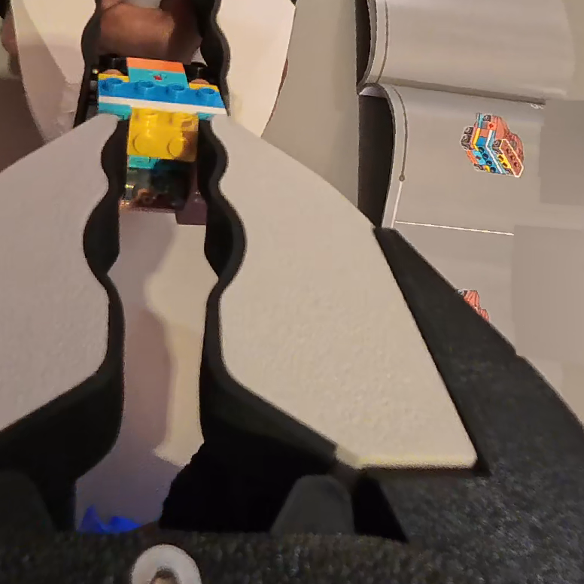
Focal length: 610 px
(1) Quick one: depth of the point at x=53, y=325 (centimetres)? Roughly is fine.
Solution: About 8 centimetres from the camera.
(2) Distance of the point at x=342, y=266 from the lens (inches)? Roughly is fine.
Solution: The point at x=342, y=266 sits about 4 inches away.
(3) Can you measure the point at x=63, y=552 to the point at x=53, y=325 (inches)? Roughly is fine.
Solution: Straight line: 1 inch.
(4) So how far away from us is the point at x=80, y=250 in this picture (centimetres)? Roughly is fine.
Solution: Close to 9 centimetres.
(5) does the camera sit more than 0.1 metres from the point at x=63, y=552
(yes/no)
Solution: No.
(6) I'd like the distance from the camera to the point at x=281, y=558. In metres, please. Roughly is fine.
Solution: Roughly 0.06 metres.
